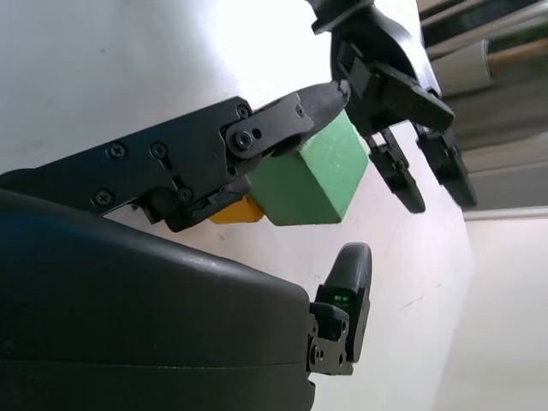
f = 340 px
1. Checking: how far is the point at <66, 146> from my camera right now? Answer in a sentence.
That's 20.7 cm.
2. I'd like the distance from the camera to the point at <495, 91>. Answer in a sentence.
I'd estimate 98.6 cm.
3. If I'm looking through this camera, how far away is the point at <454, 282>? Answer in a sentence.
It's about 68.1 cm away.
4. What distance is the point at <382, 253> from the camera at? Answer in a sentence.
I'd say 48.3 cm.
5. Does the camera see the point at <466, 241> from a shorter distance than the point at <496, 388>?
no
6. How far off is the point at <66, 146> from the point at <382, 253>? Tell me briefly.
Estimated: 40.6 cm.
